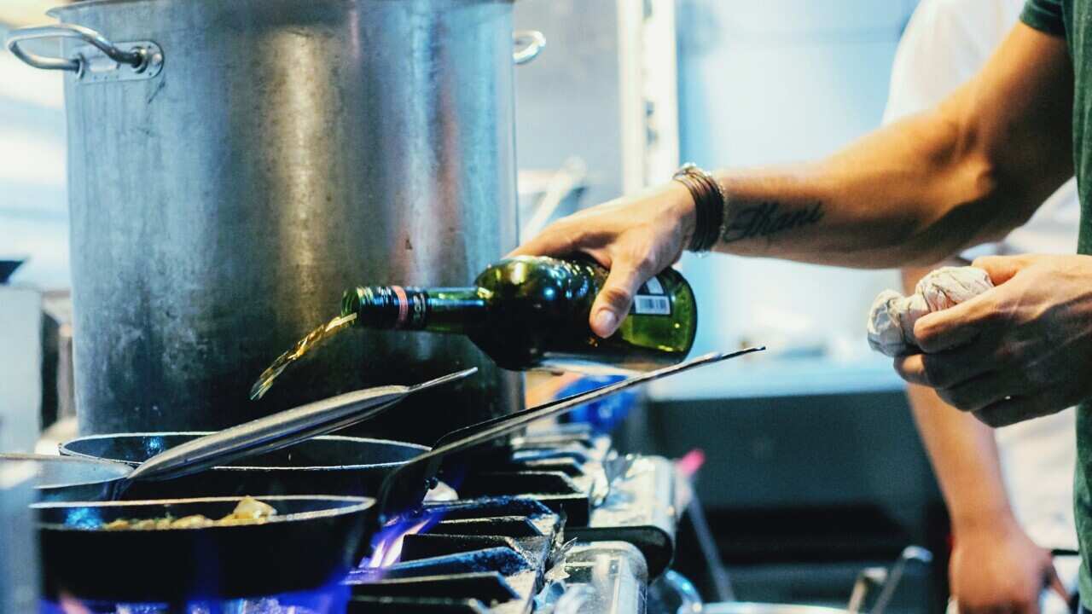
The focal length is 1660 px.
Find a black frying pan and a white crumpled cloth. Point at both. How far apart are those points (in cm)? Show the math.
Black frying pan: pixel (257, 545), depth ≈ 95.3 cm
White crumpled cloth: pixel (920, 304), depth ≈ 125.2 cm
Gap in the image plane ≈ 46.8 cm
Depth gap = 125.2 - 95.3 = 29.9 cm
Distance = √(gap in the image plane² + depth gap²) = √(46.8² + 29.9²) = 55.5 cm
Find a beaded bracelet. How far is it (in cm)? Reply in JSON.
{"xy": [703, 205], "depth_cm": 151.7}
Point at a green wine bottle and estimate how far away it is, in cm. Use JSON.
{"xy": [542, 315], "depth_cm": 133.5}
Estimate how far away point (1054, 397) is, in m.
1.31
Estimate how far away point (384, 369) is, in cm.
132.9
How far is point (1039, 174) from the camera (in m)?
1.67
